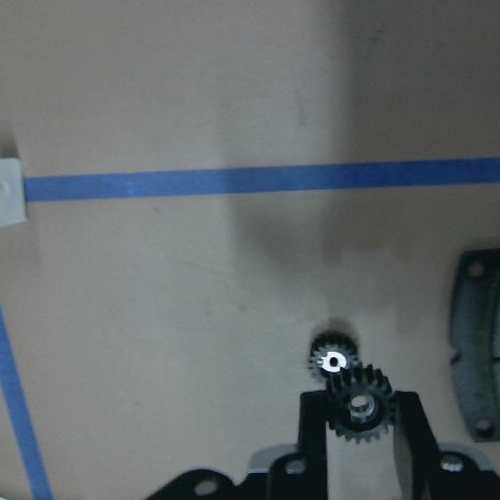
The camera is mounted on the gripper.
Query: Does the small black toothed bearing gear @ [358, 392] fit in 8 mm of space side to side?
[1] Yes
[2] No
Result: 2
